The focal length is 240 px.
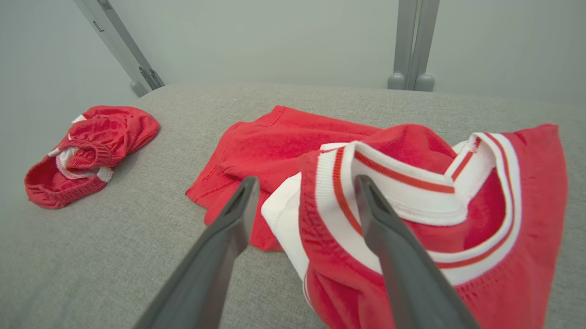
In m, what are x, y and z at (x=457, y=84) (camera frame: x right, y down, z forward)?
(0.384, -0.187, 0.537)

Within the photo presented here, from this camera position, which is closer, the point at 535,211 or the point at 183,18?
the point at 535,211

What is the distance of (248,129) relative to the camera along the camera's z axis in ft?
0.88

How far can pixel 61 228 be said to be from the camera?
0.939 ft

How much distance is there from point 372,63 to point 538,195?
530 mm

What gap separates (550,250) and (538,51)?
1.692 ft

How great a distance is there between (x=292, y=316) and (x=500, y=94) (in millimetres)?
634

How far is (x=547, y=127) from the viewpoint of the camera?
0.15 m

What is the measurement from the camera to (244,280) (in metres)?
0.19

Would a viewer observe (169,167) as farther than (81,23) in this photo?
No

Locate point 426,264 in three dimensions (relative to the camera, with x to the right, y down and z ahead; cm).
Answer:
(3.7, 2.8, 6.5)

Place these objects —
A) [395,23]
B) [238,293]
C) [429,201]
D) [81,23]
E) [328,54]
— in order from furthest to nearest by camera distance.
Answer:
[81,23]
[328,54]
[395,23]
[238,293]
[429,201]

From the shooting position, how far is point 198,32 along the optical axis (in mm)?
748

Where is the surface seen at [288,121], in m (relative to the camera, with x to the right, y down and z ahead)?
(-0.006, -0.055, 0.300)

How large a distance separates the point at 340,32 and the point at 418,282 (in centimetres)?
61.9

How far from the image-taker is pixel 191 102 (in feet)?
1.40

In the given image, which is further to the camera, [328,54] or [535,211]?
[328,54]

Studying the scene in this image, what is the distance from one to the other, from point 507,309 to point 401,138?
0.10 m

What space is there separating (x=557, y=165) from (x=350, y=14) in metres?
0.52

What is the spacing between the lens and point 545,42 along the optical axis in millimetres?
409

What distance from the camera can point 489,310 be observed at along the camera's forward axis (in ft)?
0.36

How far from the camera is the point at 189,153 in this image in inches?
12.36

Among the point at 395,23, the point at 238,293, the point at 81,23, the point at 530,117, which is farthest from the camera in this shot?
the point at 81,23
